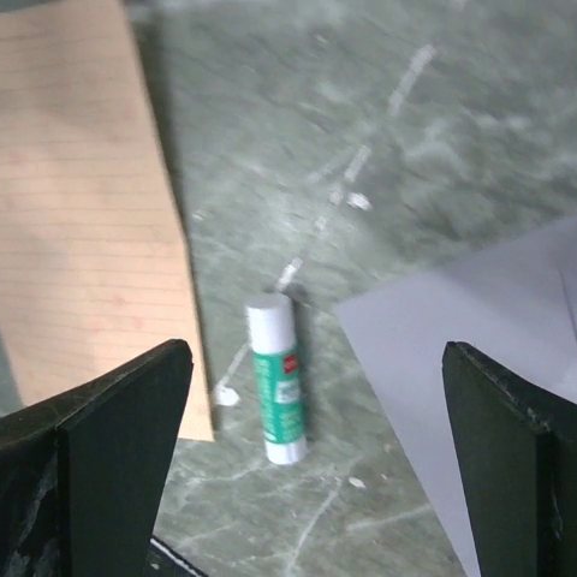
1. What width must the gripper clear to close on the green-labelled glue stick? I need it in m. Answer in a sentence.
Width-wise, the green-labelled glue stick comes in at 0.019 meters.
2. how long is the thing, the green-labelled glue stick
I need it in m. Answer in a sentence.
Lengthwise, the green-labelled glue stick comes in at around 0.083 meters.
